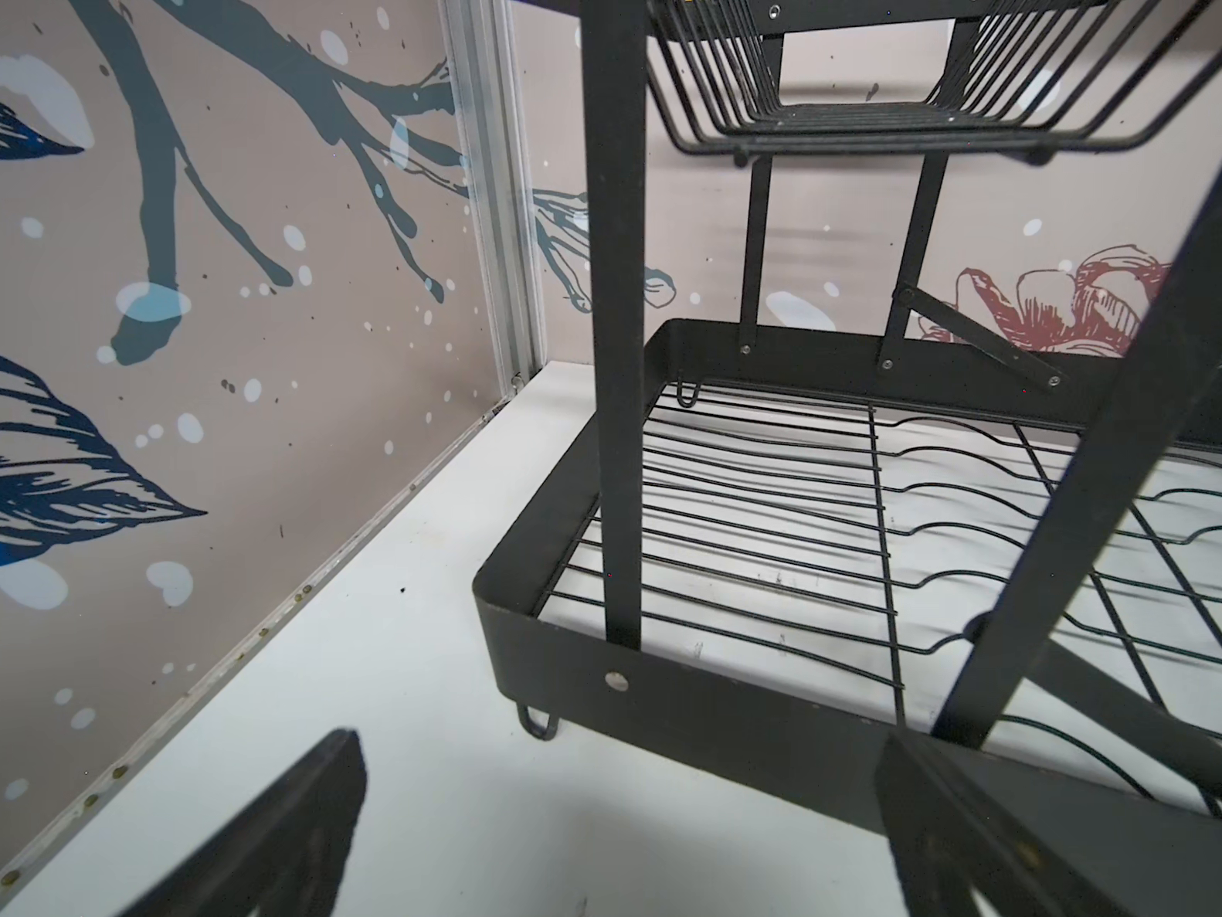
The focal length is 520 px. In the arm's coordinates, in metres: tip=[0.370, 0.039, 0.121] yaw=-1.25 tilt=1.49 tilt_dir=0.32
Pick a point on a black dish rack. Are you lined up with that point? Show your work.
Black dish rack: pixel (924, 526)
Where the gripper would land if it went straight down: below the image
Error right in the image: about 0.172 m
Error up in the image: about 0.172 m
Image right, in the arm's axes = (cos(yaw), sin(yaw)) = (cos(-1.25), sin(-1.25)) = (0.315, -0.949)
Image up, in the arm's axes = (-sin(yaw), cos(yaw)) = (0.949, 0.315)
Move = error right * image right + error up * image up = 0.172 * (0.315, -0.949) + 0.172 * (0.949, 0.315) = (0.217, -0.109) m
Goal = tip + move = (0.370, 0.039) + (0.217, -0.109) = (0.587, -0.070) m
Distance to move = sqrt(0.217^2 + (-0.109)^2) = 0.243 m
Lined up (within 0.02 m)? 0.243 >= 0.02, so no
